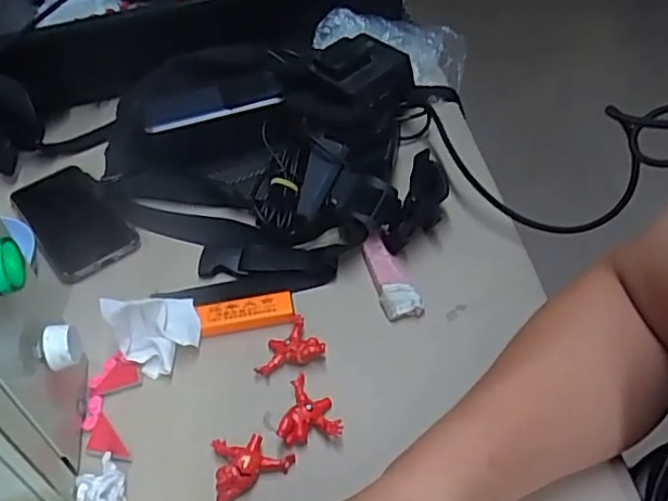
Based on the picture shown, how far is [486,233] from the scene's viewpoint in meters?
0.502

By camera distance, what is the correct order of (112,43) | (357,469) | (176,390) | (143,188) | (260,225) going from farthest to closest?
(112,43) > (143,188) > (260,225) > (176,390) > (357,469)

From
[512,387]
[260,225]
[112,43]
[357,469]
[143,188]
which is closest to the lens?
[512,387]

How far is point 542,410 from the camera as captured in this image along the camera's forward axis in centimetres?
32.2

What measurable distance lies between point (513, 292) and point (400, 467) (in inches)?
7.91

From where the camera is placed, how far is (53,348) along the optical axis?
1.152 ft

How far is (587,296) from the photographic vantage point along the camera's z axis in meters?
0.372

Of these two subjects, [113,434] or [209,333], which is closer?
[113,434]

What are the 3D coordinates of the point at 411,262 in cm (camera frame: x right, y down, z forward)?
(5.8, 0.9, 47.8)

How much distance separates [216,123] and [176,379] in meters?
0.240

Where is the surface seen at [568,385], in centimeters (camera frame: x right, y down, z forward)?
(12.1, 6.9, 32.9)

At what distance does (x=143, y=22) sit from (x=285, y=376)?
39.5 centimetres

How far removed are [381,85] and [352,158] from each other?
110 mm

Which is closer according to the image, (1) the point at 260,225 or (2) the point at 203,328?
(2) the point at 203,328

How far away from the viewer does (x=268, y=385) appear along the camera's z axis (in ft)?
1.376

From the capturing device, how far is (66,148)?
2.056ft

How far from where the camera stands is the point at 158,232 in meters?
0.533

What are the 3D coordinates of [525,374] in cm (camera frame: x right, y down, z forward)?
(9.9, 6.5, 33.2)

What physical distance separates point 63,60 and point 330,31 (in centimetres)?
27.2

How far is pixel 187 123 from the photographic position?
555 millimetres

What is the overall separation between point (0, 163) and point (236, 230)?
25.3 centimetres

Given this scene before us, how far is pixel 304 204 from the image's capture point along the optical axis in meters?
0.494

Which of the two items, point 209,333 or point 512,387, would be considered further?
point 209,333
